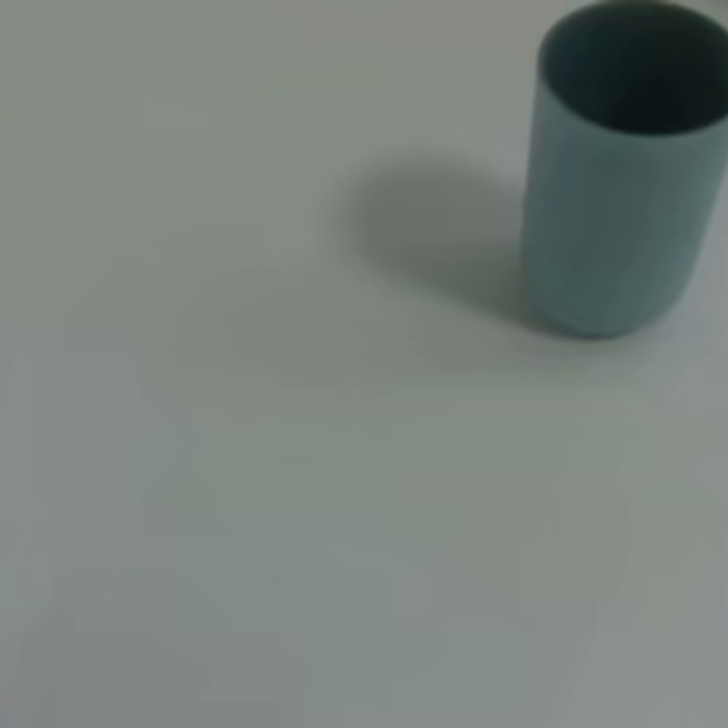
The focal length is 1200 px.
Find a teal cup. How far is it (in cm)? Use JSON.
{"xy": [630, 178], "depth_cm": 36.6}
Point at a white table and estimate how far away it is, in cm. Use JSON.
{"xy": [156, 494], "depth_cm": 38.1}
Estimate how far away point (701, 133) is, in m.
0.353
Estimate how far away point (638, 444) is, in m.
0.395
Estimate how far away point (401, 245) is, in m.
0.456
